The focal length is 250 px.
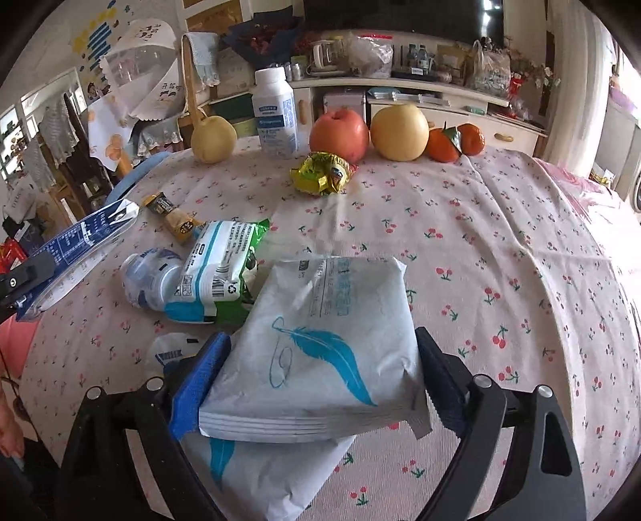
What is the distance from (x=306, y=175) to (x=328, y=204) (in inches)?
1.46

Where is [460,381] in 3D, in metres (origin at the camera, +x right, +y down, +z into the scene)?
(0.048, 0.040, 0.069)

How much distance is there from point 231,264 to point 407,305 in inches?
4.87

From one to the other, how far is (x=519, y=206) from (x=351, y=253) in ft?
0.745

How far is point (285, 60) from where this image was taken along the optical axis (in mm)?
1029

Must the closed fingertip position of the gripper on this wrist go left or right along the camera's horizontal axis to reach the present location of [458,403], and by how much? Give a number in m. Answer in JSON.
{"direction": "right", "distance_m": 0.043}

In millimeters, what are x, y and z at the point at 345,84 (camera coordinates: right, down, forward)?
(120, -932, 1018)

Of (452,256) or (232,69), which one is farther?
(232,69)

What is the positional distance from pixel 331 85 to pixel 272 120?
1101mm

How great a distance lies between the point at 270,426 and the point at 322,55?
4.718 feet

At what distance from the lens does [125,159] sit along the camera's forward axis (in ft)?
3.178

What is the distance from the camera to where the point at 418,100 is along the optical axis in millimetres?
1043

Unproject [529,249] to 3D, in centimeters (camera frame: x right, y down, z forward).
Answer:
(20.5, -1.6, 18.0)

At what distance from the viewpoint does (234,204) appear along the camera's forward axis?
0.867 feet

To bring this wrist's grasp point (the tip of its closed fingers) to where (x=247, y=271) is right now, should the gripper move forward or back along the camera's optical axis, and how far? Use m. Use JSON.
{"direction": "forward", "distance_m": 0.047}

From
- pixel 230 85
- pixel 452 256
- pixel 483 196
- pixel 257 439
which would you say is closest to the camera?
pixel 257 439

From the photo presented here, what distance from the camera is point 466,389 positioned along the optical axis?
0.212 feet

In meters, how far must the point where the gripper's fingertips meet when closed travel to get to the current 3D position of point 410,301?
0.072

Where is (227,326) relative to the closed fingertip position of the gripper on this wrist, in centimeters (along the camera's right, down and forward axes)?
(-6.8, 0.7, 3.3)

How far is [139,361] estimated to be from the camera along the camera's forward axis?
145 millimetres

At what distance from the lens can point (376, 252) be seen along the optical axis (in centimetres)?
19.8

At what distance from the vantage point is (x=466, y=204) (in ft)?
0.765

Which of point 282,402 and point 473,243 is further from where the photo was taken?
point 473,243

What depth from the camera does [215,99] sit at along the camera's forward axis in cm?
118.6

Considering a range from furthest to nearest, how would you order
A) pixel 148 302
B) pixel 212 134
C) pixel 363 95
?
pixel 363 95 > pixel 212 134 > pixel 148 302

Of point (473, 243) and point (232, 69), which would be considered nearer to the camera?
point (473, 243)

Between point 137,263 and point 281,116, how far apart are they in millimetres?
247
